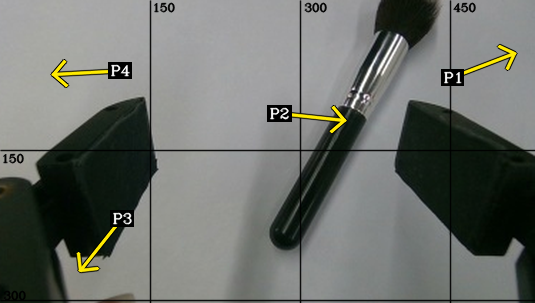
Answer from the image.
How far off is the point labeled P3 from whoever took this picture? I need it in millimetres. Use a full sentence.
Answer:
The depth of the point labeled P3 is 168mm.
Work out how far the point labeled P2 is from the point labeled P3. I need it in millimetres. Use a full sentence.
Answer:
The distance from the point labeled P2 to the point labeled P3 is 165mm.
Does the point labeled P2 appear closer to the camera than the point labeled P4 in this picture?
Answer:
Yes
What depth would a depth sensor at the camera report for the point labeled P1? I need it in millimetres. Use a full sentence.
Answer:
The point labeled P1 appears at a camera distance of 184mm.
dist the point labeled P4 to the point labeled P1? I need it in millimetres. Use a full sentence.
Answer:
A straight line from the point labeled P4 to the point labeled P1 would be 295mm long.
